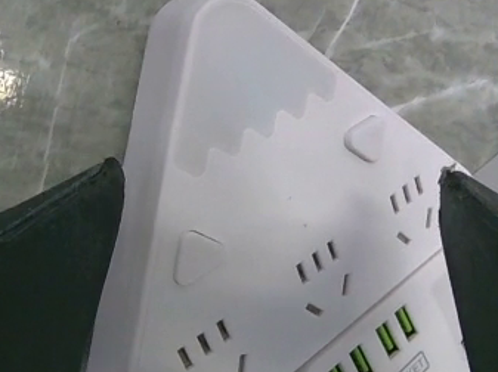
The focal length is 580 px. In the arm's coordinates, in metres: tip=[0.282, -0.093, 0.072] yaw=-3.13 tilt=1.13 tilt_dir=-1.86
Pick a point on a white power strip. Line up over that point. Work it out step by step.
White power strip: pixel (282, 200)
Where the gripper would land: (249, 181)
Gap right in the picture ≈ 0.012 m
Gap up in the picture ≈ -0.005 m
Picture right, in the arm's axes = (cos(yaw), sin(yaw)) = (cos(-3.13), sin(-3.13)) = (-1.000, -0.012)
Picture up, in the arm's axes = (-sin(yaw), cos(yaw)) = (0.012, -1.000)
Move = gap right × picture right + gap up × picture up = 0.012 × (-1.000, -0.012) + (-0.005) × (0.012, -1.000) = (-0.012, 0.005) m
Goal = tip + move = (0.282, -0.093) + (-0.012, 0.005) = (0.270, -0.088) m
Distance to move = √((-0.012)² + 0.005²) = 0.013 m
Lined up before moving (within 0.02 m)? 0.013 < 0.02, so yes
